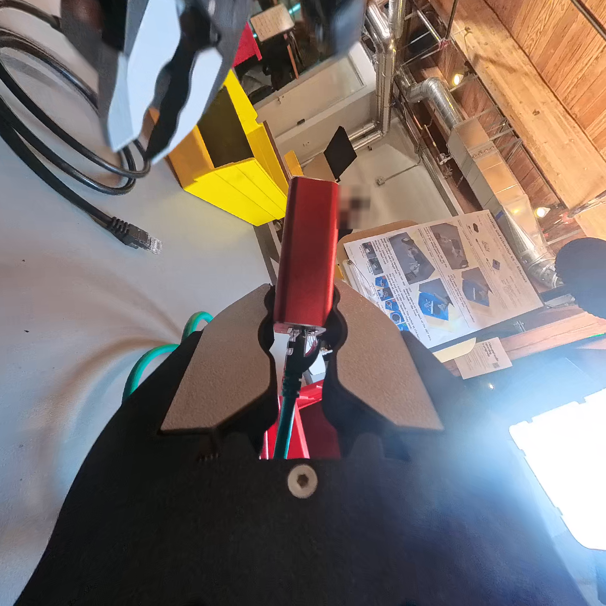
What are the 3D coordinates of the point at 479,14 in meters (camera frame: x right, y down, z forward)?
(2.019, -3.297, 2.901)

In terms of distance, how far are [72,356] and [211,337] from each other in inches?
4.08

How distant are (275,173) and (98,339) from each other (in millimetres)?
519

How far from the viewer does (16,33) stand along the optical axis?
17.4 centimetres

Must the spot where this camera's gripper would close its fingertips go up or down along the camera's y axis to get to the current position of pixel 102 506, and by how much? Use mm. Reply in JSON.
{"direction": "down", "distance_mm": 48}

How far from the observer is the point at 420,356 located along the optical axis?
3.28 inches

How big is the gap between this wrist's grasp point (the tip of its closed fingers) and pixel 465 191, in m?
4.732

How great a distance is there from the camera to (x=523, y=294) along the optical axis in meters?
0.621

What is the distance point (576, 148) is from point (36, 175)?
12.881ft

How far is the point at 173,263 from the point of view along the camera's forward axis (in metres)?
0.248

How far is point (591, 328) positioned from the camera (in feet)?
7.262

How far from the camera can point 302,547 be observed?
0.136 ft

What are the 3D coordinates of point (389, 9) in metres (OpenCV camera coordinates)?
(1.123, -3.830, 3.319)

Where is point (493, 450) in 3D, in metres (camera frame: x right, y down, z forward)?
(0.044, 0.034, 0.058)

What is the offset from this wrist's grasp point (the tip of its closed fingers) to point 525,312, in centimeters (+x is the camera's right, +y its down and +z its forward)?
(52.9, 3.1, 46.1)

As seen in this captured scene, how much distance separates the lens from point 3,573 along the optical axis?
91mm

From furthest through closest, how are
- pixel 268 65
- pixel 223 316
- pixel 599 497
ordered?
1. pixel 268 65
2. pixel 599 497
3. pixel 223 316

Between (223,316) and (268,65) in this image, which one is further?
(268,65)

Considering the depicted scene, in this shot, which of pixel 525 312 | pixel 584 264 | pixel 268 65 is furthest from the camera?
pixel 268 65

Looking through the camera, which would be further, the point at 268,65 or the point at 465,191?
the point at 465,191

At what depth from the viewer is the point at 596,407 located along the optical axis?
1.415 ft

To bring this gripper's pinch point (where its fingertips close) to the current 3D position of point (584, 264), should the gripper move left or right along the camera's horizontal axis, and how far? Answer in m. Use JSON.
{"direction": "right", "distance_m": 1.311}

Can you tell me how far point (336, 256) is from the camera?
58.7 cm

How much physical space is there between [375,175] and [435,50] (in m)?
1.810

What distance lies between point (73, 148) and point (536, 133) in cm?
386.5

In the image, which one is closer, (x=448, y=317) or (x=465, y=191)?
(x=448, y=317)

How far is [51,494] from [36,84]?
0.861 ft
